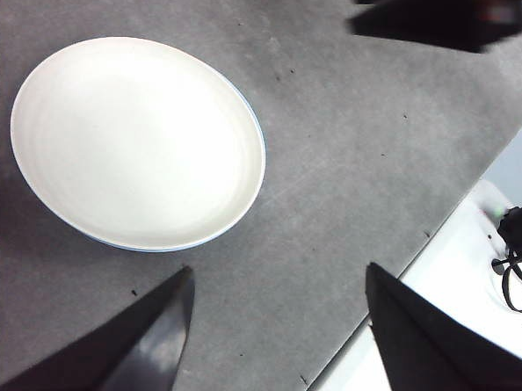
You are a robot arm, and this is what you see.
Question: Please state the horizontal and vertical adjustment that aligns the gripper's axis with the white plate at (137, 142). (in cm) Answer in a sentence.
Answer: In the gripper frame, pointing the fingers straight at the white plate at (137, 142) calls for a shift of 13.0 centimeters left and 2.2 centimeters down.

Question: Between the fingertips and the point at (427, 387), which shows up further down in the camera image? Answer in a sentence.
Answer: In the camera image, the point at (427, 387) appears further down.

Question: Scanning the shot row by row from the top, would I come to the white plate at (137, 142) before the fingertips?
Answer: Yes.

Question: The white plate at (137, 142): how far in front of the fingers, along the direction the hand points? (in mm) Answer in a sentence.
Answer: The approach-axis offset between the TCP and the white plate at (137, 142) is 242 millimeters.

